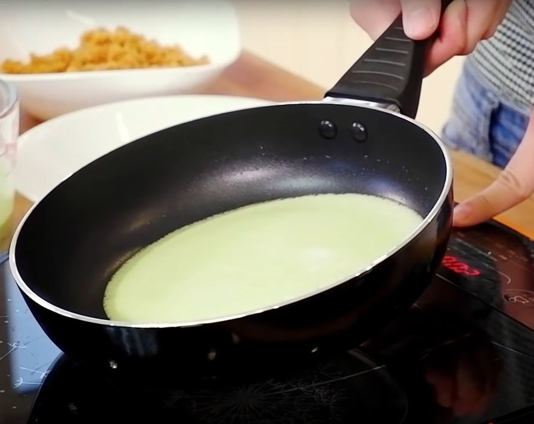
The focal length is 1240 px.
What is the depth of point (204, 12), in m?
0.937
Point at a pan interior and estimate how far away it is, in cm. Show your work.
Position in the image: (213, 186)
Edges: (18, 243), (422, 128)
Span in the image = sqrt((422 - 18)^2 + (243 - 128)^2) = 420 px
Actual span: about 22.7 cm
Distance = focal length * actual span / span in the image = 1240 * 22.7 / 420 = 67.0 cm
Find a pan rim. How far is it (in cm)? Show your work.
Position in the image: (265, 308)
Edges: (35, 302), (451, 180)
Span in the image = sqrt((451 - 35)^2 + (302 - 180)^2) = 434 px
Actual span: about 18.4 cm
Distance = focal length * actual span / span in the image = 1240 * 18.4 / 434 = 52.6 cm
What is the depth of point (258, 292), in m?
0.562
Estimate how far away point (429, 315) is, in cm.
60.3
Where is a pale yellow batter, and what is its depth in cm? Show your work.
Position in the image: (255, 257)
Edges: (106, 300), (415, 212)
Span in the image = sqrt((415 - 106)^2 + (300 - 212)^2) = 321 px
Actual span: about 15.7 cm
Distance = focal length * actual span / span in the image = 1240 * 15.7 / 321 = 60.6 cm
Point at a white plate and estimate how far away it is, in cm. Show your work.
Position in the image: (104, 134)
Edges: (15, 168), (271, 102)
Span in the image = sqrt((271 - 15)^2 + (168 - 102)^2) = 264 px
Actual span: about 16.9 cm
Distance = focal length * actual span / span in the image = 1240 * 16.9 / 264 = 79.4 cm
